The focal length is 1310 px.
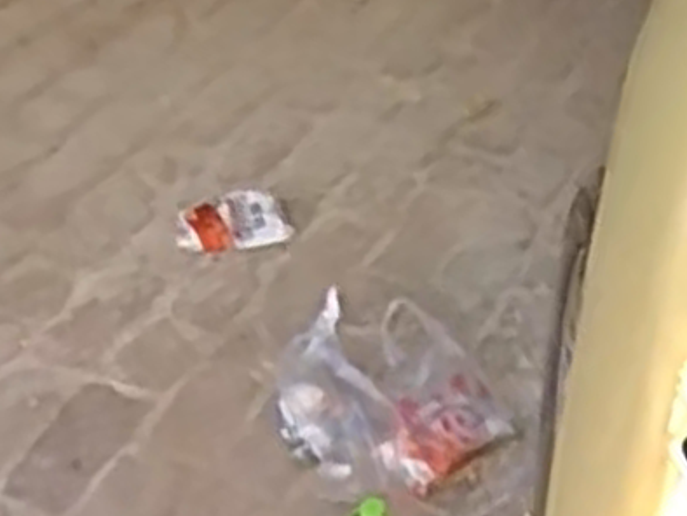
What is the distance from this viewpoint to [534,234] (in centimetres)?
212.0

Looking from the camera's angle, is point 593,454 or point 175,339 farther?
point 175,339

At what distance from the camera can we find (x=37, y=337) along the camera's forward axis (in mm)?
2028

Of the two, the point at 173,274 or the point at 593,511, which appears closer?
the point at 593,511

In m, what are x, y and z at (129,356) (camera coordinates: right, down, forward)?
(-0.317, 0.147, 2.003)

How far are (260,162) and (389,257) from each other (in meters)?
0.303

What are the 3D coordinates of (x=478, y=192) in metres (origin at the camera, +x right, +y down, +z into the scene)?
(0.226, -0.110, 2.193)

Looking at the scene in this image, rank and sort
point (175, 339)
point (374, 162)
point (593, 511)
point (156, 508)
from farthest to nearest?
point (374, 162), point (175, 339), point (156, 508), point (593, 511)

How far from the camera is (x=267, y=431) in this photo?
6.305 feet

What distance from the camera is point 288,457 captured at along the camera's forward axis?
186.4 centimetres

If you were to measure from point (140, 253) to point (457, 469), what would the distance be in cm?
67.5

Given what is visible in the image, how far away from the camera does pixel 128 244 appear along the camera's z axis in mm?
2178

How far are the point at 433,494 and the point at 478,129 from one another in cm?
85.6

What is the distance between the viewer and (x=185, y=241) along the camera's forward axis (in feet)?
7.079

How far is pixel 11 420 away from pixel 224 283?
381mm

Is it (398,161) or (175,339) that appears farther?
(398,161)

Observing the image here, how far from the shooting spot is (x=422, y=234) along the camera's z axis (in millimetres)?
2160

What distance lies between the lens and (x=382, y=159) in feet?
7.547

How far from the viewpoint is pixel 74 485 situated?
1.877 meters

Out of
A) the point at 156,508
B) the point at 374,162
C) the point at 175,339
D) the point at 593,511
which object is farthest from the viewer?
the point at 374,162

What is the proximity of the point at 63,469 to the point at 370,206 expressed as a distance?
0.690 m

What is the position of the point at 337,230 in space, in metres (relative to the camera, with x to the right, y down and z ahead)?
(-0.009, -0.045, 2.201)

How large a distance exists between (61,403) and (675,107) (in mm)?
1104
